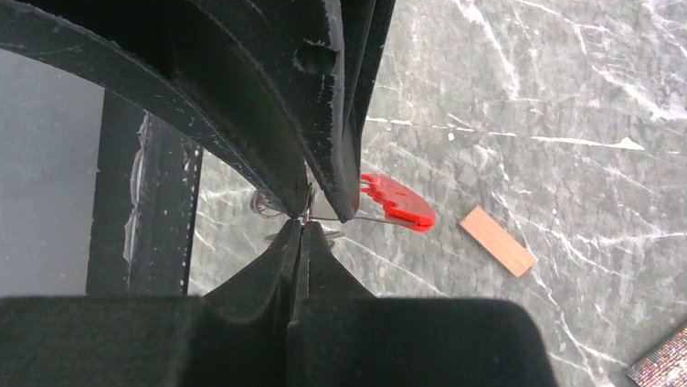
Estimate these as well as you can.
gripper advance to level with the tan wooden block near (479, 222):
5.1 inches
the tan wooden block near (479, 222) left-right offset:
right 6.3 inches
